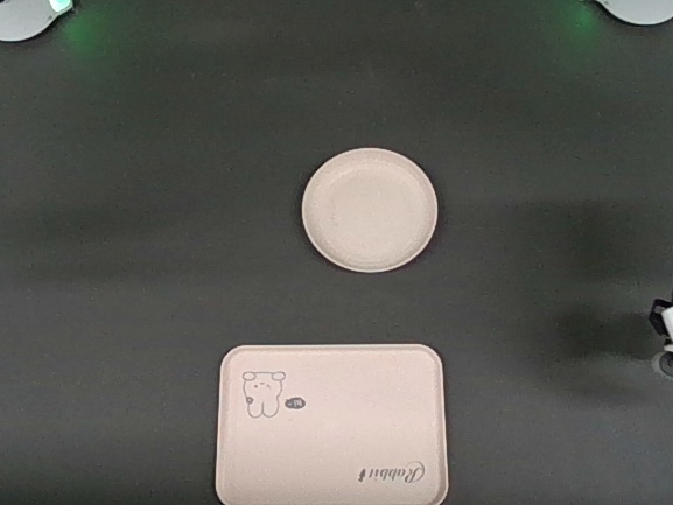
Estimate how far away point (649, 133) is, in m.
1.156
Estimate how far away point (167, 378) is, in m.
1.062
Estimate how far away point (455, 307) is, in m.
1.077
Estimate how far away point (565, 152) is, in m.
1.151
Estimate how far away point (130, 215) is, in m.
1.148
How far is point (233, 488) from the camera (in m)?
1.001
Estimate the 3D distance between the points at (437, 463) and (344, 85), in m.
0.590
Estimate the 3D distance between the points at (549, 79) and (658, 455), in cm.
57.9
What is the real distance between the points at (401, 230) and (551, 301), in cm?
23.3
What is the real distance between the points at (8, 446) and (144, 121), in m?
0.520
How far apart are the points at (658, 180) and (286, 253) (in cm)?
56.2
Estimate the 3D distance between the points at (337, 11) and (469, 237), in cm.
44.1
